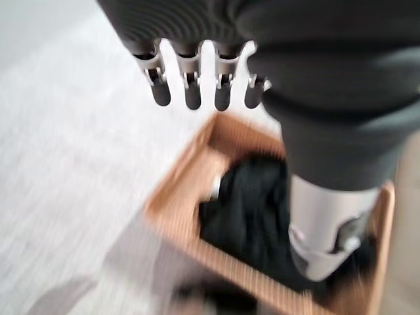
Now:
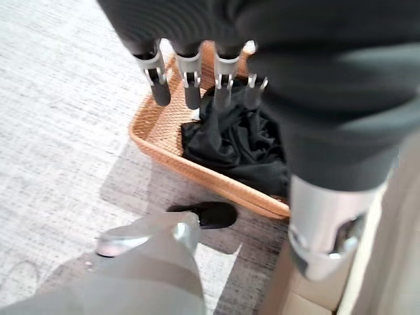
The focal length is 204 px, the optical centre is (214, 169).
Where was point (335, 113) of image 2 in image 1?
on the gripper
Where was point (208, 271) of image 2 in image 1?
out of view
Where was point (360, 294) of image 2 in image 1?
out of view
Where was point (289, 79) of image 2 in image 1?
on the gripper
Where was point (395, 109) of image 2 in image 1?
on the gripper
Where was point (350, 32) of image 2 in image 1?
on the gripper
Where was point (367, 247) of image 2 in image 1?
out of view
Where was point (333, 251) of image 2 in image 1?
on the gripper
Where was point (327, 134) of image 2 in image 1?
on the gripper
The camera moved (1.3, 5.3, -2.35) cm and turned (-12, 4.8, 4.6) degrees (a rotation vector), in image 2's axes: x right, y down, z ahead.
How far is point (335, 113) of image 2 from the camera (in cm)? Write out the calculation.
In image 1: it moves with the camera, so can't triangulate
Estimated depth ≈ 6.1 cm
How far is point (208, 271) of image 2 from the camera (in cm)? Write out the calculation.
In image 1: out of view, so can't triangulate
Estimated depth ≈ 58.7 cm
